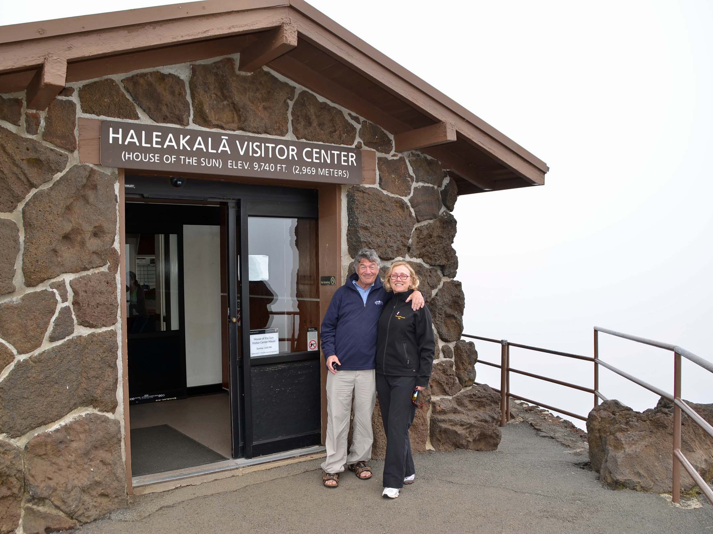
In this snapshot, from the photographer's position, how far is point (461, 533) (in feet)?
13.0

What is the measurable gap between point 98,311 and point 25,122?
1.30 meters

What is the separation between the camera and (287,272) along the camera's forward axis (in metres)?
5.46

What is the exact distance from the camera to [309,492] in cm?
458

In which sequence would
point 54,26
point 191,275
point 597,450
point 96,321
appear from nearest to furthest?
point 54,26 < point 96,321 < point 597,450 < point 191,275

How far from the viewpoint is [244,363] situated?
5096 millimetres

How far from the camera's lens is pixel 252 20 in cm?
420

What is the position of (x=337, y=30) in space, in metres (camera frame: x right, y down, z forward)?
(-0.14, -1.73, 4.50)

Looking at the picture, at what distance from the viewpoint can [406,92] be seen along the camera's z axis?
4.94 metres

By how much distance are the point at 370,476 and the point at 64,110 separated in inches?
137

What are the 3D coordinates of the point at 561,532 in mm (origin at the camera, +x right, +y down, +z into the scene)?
(1314, 1702, 3962)

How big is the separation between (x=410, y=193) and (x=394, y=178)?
220 mm

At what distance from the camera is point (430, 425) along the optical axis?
18.6 ft

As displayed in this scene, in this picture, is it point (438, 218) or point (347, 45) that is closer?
point (347, 45)

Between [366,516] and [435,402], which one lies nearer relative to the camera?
[366,516]

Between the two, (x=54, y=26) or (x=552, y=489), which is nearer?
(x=54, y=26)

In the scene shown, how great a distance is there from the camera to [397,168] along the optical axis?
18.4 feet

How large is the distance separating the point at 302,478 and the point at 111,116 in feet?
10.0

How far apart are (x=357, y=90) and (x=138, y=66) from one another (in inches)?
70.1

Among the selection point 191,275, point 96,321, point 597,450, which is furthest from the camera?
point 191,275

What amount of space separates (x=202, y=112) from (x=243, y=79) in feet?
1.54

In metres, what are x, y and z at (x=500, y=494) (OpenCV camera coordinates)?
(1.07, 1.70, 4.61)

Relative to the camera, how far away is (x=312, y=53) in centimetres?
477
